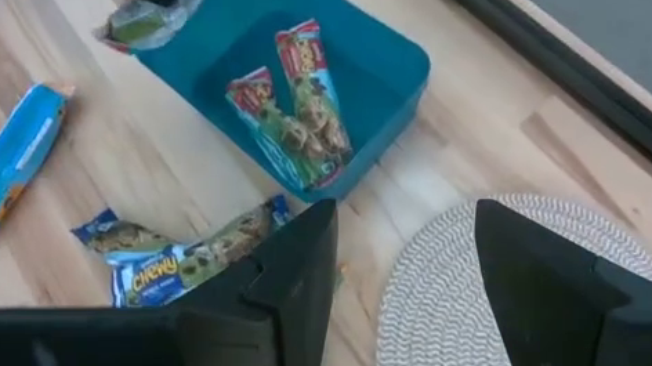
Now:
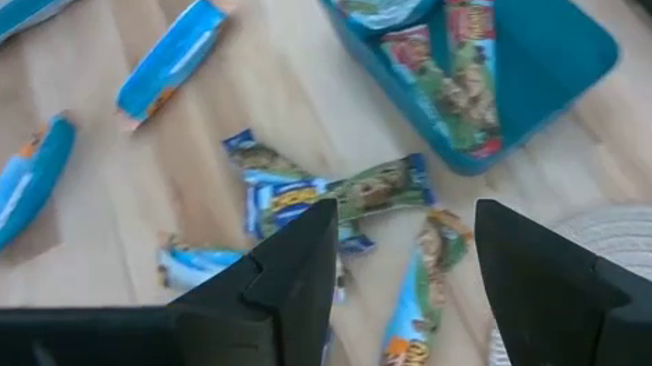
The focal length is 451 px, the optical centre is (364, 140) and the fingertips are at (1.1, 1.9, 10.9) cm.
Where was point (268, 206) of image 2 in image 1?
[132, 286]
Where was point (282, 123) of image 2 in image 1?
[143, 195]
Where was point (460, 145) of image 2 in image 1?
[307, 181]
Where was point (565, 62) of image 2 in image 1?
[393, 75]
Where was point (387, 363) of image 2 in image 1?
out of view
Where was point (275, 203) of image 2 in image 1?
[138, 281]
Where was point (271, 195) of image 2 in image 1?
[133, 274]
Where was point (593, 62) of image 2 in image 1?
[414, 72]
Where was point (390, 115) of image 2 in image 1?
[245, 163]
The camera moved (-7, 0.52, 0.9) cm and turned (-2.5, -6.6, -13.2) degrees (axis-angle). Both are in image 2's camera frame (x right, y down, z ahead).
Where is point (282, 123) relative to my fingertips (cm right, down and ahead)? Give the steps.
Same point in image 1: (143, 195)
Lens distortion: small
With the camera's turn undone = (143, 195) rotated by (2.5, 6.6, 13.2) degrees = (200, 130)
Shift in x = 200 - 282 = -82 px
Pixels from centre = 200 - 364 = -164 px
Depth = (focal length * move right - pixels from centre * move ahead) / shift = (451 * (-7) - (-164) * 0.9) / (-82) = (-3157 - (-147.6)) / (-82) = -3009.4 / (-82) = 36.7 cm
Right of the camera = (x - centre x) * depth / focal length = (282 - 364) * 36.7 / 451 = -6.7 cm
Down from the camera = (y - centre y) * depth / focal length = (123 - 140) * 36.7 / 451 = -1.4 cm
From the fingertips = (right, down, depth) - fingertips = (-6.7, -1.4, 36.7) - (1.1, 1.9, 10.9) = (-7.8, -3.3, 25.8) cm
Is that point where the fingertips would close? no
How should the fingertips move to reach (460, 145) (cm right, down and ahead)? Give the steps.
Same point in image 1: (307, 181)
Lens distortion: small
With the camera's turn undone = (307, 181) rotated by (2.5, 6.6, 13.2) degrees = (353, 153)
Shift in x = 353 - 460 = -107 px
Pixels from centre = 353 - 364 = -11 px
Depth = (focal length * move right - pixels from centre * move ahead) / shift = (451 * (-7) - (-11) * 0.9) / (-107) = (-3157 - (-9.9)) / (-107) = -3147.1 / (-107) = 29.4 cm
Right of the camera = (x - centre x) * depth / focal length = (460 - 364) * 29.4 / 451 = 6.3 cm
Down from the camera = (y - centre y) * depth / focal length = (145 - 140) * 29.4 / 451 = 0.3 cm
From the fingertips = (right, down, depth) - fingertips = (6.3, 0.3, 29.4) - (1.1, 1.9, 10.9) = (5.2, -1.6, 18.5) cm
Is that point where the fingertips would close? no
